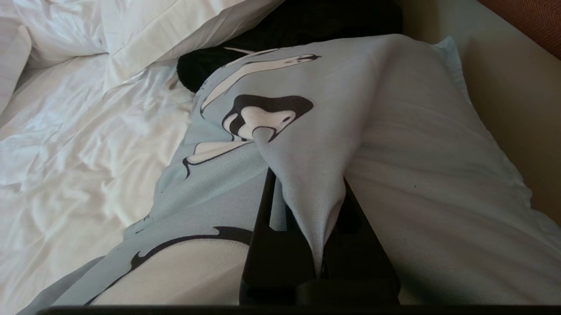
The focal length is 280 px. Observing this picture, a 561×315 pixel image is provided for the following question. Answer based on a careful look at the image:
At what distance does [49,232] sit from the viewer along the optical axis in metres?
0.41

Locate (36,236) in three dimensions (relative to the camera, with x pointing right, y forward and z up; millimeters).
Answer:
(-365, 416, -115)

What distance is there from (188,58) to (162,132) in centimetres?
15.0

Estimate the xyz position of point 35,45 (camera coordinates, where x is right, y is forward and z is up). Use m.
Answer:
(-0.679, 0.774, 0.315)

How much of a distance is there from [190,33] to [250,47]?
4.17 inches

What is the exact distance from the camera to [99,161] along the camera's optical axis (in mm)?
497

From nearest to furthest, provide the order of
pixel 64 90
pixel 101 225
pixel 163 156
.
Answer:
pixel 101 225
pixel 163 156
pixel 64 90

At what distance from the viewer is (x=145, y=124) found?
537mm

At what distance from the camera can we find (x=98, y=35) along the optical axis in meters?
0.72

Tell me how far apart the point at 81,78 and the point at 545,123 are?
2.968 feet

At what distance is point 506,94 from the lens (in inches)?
12.12

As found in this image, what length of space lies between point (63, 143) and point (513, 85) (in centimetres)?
72.8

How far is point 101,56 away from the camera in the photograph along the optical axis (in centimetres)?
76.7

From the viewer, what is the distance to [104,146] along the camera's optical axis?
1.710ft

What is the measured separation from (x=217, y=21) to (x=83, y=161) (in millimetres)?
344

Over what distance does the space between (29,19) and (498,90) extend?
42.34 inches

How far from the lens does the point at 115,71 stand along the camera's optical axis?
0.50 meters

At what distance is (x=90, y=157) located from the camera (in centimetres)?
50.9

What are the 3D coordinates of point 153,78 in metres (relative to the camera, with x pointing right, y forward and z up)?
(-0.291, 0.639, 0.184)

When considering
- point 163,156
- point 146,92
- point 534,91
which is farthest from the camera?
point 146,92

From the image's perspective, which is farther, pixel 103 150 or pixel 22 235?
pixel 103 150

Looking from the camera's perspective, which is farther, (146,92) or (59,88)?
(59,88)

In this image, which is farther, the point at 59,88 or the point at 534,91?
the point at 59,88
